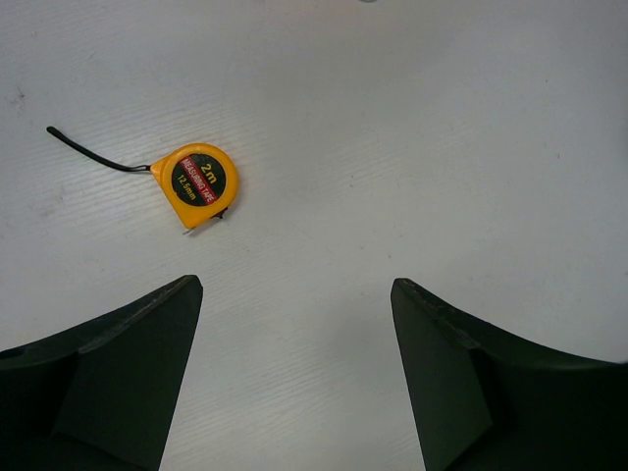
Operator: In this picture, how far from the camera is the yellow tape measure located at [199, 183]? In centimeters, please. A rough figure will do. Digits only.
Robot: 29
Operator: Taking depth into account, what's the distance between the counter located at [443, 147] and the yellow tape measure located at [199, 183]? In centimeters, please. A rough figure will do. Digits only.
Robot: 21
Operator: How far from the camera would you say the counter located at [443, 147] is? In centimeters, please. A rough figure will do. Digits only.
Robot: 33
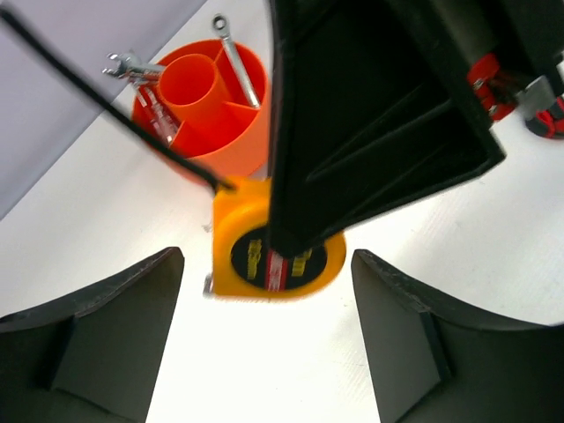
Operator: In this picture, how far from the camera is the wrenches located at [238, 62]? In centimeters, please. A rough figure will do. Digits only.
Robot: 37
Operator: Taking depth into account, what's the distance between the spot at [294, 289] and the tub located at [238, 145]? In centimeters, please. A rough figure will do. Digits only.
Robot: 22
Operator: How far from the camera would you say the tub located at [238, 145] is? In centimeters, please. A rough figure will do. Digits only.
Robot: 34
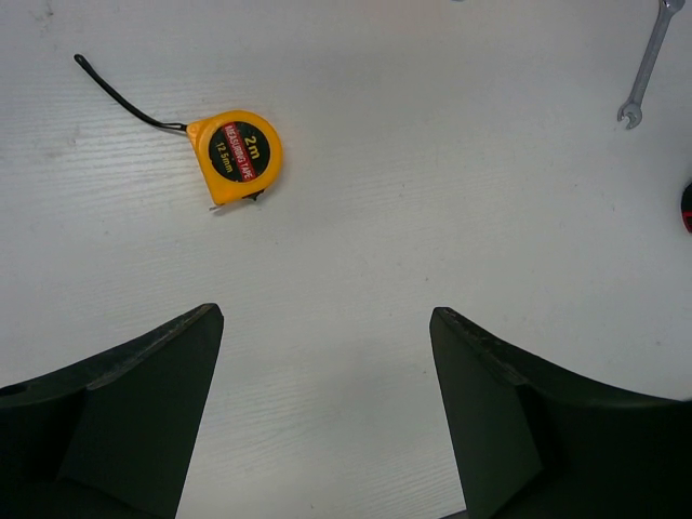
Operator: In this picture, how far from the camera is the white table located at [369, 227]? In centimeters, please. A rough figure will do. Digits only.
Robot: 32
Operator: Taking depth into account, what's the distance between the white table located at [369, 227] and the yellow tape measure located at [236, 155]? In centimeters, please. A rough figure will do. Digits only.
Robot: 11
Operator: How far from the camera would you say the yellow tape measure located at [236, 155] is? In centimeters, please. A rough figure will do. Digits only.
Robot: 28
